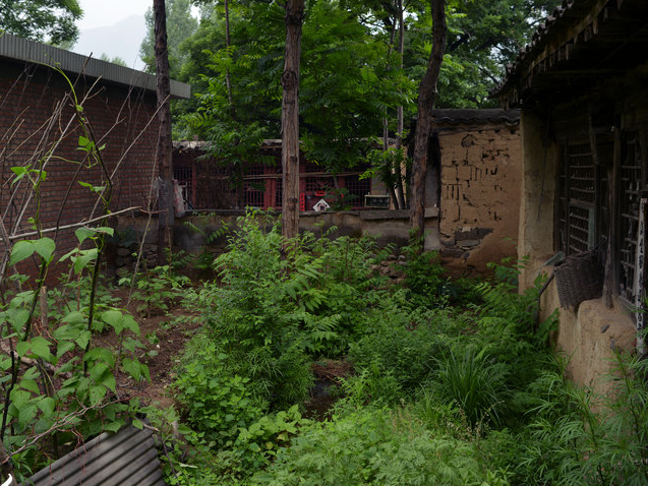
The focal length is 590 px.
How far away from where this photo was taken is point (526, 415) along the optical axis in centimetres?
510

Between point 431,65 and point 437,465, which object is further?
point 431,65

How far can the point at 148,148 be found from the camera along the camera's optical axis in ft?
39.9

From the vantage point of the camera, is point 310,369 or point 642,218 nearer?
point 642,218

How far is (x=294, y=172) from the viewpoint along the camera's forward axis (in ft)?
26.1

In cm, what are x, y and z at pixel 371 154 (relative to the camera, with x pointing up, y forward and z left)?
(193, 1277, -102)

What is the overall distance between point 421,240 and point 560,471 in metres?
6.33

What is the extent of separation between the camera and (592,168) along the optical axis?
6.12 metres

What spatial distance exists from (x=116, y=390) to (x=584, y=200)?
5.10m

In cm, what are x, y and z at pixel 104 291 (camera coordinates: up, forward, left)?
(-64, 763, 290)

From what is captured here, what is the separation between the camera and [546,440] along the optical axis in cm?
397

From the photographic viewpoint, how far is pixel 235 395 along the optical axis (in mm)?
5042

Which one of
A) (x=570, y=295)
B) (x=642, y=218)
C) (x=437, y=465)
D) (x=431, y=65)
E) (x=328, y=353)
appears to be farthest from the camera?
(x=431, y=65)

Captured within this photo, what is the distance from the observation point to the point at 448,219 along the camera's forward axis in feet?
32.8

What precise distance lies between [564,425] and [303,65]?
9280 mm

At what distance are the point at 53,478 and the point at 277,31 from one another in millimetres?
9768

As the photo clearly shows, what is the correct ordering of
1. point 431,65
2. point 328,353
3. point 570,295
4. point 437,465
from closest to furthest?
point 437,465 < point 570,295 < point 328,353 < point 431,65

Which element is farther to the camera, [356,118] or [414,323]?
[356,118]

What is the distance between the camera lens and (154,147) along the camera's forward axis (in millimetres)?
11734

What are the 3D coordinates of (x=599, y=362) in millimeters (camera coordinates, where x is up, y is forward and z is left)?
(-913, 4641, -2103)

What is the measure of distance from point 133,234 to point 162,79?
267 centimetres

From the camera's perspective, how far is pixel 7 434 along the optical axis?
137 inches

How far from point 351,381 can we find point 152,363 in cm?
226
